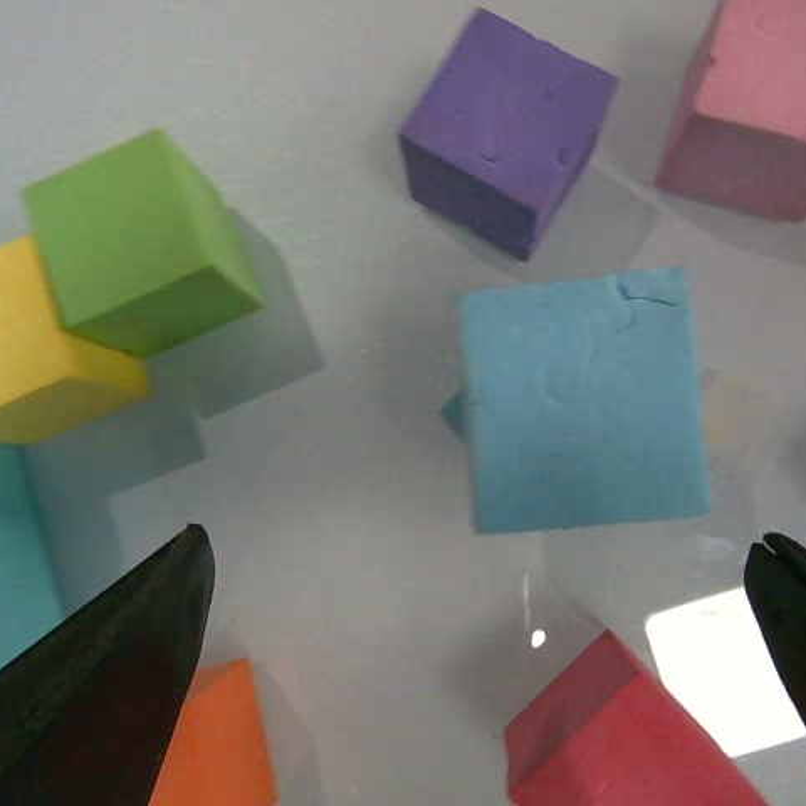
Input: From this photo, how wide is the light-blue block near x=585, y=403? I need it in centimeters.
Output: ~5.9 cm
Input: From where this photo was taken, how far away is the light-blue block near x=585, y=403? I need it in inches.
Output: ~6.7 in
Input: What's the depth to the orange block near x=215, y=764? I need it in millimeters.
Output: ~227 mm
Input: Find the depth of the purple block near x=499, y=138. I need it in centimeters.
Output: ~24.0 cm
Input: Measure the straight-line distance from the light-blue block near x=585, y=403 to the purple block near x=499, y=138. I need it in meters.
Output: ~0.120 m
